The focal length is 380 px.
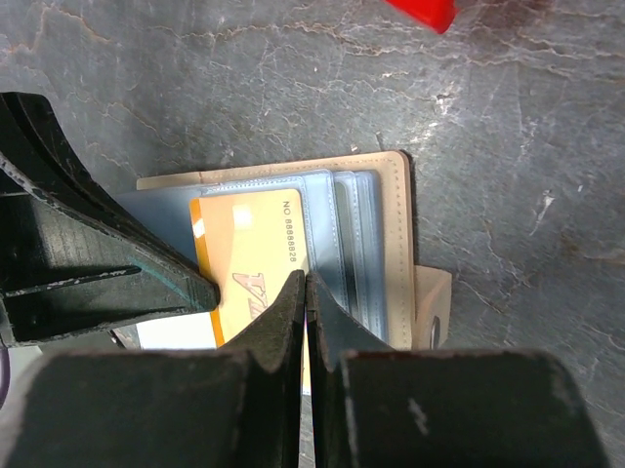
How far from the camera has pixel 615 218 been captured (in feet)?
0.336

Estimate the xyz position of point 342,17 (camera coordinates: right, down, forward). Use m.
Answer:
(0.011, -0.078, 0.135)

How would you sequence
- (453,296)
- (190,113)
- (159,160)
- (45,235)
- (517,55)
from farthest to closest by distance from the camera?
1. (159,160)
2. (190,113)
3. (45,235)
4. (453,296)
5. (517,55)

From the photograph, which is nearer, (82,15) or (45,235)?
(45,235)

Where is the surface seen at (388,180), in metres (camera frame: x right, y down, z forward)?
(0.027, -0.019, 0.134)

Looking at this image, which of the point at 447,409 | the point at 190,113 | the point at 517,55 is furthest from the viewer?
the point at 190,113

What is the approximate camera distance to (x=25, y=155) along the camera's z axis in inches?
5.75

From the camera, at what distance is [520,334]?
0.122 metres

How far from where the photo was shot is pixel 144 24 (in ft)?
0.640

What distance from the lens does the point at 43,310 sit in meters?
0.162

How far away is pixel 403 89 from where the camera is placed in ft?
0.419

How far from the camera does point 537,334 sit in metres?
0.119

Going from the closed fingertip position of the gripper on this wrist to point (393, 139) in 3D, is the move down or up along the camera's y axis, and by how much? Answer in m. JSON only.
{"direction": "up", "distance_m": 0.051}

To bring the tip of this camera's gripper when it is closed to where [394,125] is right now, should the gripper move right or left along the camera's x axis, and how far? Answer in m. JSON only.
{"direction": "right", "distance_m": 0.031}

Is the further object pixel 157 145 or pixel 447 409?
pixel 157 145

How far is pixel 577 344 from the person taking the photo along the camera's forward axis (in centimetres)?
11.3

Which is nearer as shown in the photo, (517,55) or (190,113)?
(517,55)

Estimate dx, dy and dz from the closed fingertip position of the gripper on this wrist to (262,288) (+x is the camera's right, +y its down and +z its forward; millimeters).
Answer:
(-19, 5, 16)

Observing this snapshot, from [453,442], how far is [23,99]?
196mm

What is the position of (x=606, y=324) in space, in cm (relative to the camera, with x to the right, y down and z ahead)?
(8.5, 2.5, 10.8)

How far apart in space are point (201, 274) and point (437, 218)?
0.347 feet

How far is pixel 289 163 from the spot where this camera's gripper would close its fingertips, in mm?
49

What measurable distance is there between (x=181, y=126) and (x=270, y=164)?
2.45 inches

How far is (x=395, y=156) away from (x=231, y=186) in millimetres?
70

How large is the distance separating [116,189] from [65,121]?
7.0cm

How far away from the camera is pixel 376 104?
0.440ft

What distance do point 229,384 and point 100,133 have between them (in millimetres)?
253
